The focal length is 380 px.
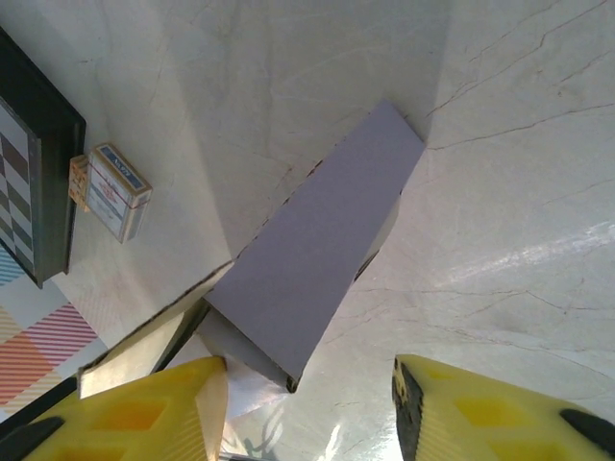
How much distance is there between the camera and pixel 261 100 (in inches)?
8.53

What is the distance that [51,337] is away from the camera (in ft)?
2.244

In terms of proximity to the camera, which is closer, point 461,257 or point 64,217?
point 461,257

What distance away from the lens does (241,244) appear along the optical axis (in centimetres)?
29.7

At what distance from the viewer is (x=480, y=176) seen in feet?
0.555

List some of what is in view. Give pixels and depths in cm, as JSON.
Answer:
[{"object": "box", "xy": [317, 250], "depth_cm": 10.8}, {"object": "small patterned card pack", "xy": [110, 190], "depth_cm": 33.4}]

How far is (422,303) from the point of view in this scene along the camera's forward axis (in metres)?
0.224

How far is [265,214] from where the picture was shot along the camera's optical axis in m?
0.263

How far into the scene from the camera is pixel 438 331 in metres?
0.227

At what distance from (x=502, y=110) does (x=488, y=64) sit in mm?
19

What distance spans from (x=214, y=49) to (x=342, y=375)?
9.99 inches

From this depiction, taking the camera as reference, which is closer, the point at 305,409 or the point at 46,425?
the point at 46,425

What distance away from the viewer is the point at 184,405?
0.067m

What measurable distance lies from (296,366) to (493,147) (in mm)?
129

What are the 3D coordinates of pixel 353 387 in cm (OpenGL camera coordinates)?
(4.1, -12.7, -30.8)

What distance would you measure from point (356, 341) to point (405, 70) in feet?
0.615

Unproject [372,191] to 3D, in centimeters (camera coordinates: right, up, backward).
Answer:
(2.5, 1.4, -13.5)

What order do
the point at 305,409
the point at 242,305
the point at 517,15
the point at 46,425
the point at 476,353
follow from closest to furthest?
the point at 46,425, the point at 242,305, the point at 517,15, the point at 476,353, the point at 305,409
